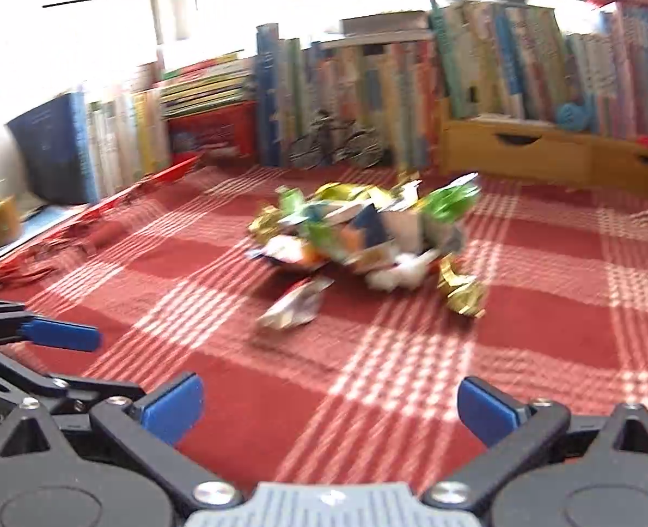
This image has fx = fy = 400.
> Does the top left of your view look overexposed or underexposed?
Overexposed
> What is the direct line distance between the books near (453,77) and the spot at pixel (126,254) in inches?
23.4 in
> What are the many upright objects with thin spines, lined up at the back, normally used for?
Reading
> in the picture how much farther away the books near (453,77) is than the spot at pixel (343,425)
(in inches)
15.4 in
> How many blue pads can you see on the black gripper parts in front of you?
Three
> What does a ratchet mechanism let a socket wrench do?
Drive in only one direction
